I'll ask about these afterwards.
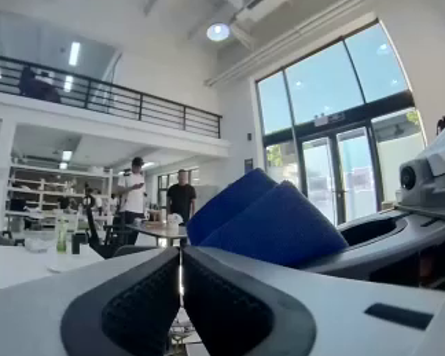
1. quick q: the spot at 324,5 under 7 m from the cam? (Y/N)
Y
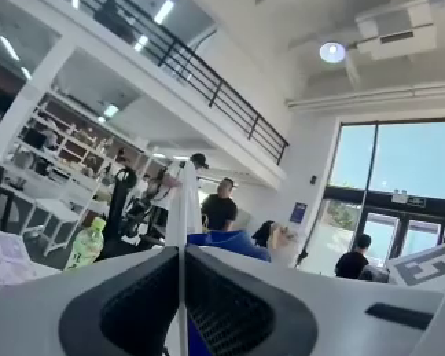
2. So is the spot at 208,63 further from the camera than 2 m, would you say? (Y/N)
Y
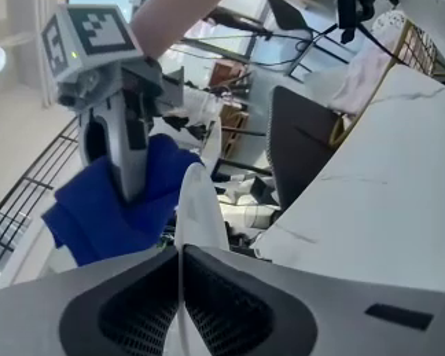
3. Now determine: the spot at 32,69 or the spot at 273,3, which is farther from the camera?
The spot at 32,69
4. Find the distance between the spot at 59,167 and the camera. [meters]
3.3 m
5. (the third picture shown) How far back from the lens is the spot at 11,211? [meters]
2.5 m
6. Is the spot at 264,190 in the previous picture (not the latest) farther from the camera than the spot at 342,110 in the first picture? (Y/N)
Y
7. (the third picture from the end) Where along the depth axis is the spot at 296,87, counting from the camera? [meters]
4.9 m
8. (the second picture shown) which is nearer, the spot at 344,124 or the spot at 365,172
The spot at 365,172
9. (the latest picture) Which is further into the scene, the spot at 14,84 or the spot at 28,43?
The spot at 14,84
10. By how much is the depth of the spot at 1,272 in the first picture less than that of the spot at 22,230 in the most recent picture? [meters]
1.9 m
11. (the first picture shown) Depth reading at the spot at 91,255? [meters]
1.1 m
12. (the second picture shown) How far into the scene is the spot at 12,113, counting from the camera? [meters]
1.7 m
